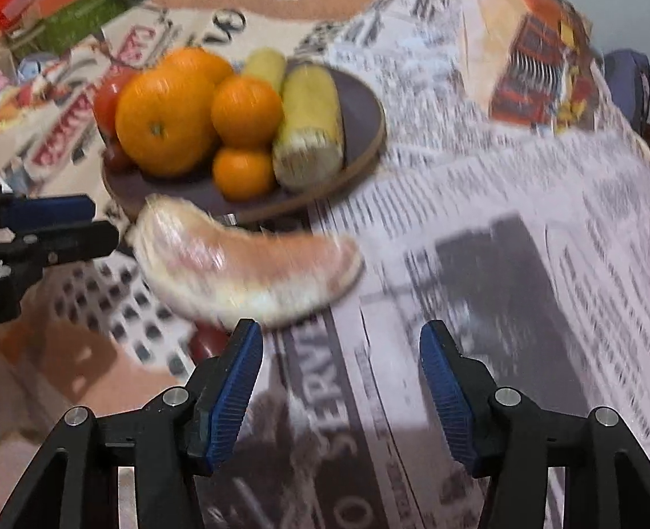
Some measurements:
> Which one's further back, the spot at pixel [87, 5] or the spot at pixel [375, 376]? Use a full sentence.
As for the spot at pixel [87, 5] and the spot at pixel [375, 376], the farther away is the spot at pixel [87, 5].
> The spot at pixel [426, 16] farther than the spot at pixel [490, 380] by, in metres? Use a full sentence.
Depth-wise, the spot at pixel [426, 16] exceeds the spot at pixel [490, 380] by 0.220 m.
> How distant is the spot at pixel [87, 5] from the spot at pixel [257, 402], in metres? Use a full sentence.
Measured point to point, the spot at pixel [257, 402] and the spot at pixel [87, 5] are 1.636 m apart.
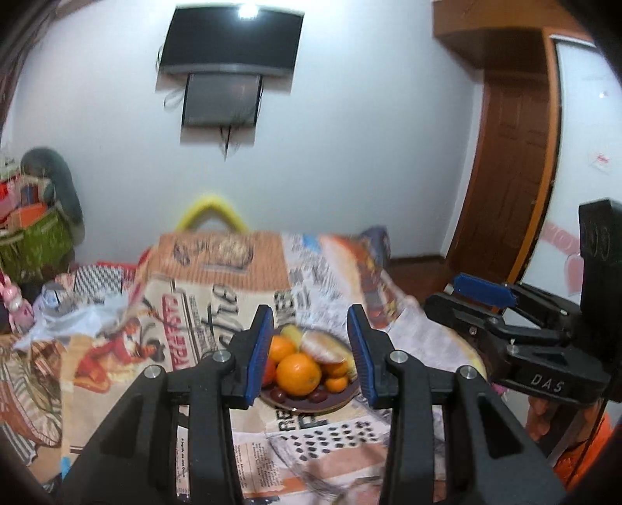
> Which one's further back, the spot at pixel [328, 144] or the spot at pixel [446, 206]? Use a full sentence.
As for the spot at pixel [328, 144] and the spot at pixel [446, 206], the farther away is the spot at pixel [446, 206].
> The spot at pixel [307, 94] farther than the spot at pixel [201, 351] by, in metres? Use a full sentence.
Depth-wise, the spot at pixel [307, 94] exceeds the spot at pixel [201, 351] by 0.799 m.
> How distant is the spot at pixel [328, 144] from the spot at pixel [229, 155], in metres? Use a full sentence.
Measured point to point, the spot at pixel [229, 155] and the spot at pixel [328, 144] are 0.583 m apart.
